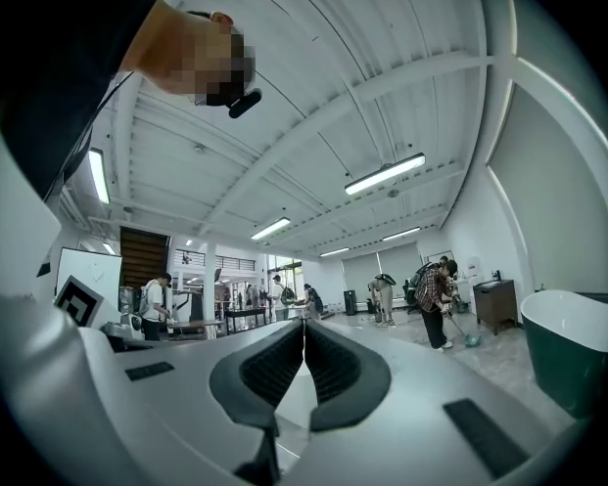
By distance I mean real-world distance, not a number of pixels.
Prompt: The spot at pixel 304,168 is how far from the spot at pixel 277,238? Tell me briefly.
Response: Just about 2.55 metres.

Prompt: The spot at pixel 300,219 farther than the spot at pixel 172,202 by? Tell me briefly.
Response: by 1.30 metres

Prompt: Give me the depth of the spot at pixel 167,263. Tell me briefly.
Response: 2.96 metres or so.

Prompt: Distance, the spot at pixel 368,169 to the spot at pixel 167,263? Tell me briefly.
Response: Straight line: 4.91 metres.

